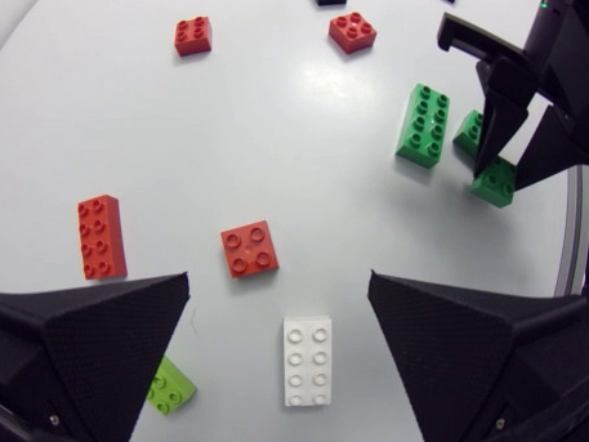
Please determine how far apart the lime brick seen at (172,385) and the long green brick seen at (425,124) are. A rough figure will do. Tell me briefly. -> Approximately 269 millimeters.
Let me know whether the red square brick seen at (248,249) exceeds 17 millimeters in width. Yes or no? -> yes
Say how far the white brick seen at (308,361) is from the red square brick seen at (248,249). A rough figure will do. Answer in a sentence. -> The distance is about 84 millimeters.
